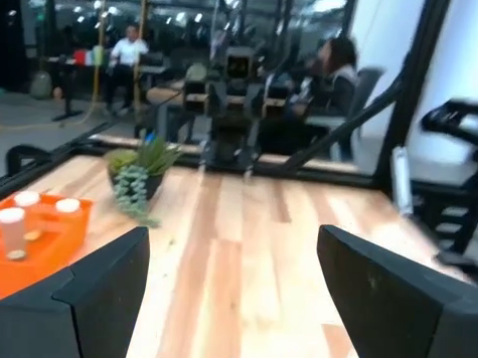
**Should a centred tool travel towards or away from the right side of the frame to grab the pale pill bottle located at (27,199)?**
Away from.

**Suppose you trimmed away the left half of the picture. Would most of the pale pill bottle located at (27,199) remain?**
No.

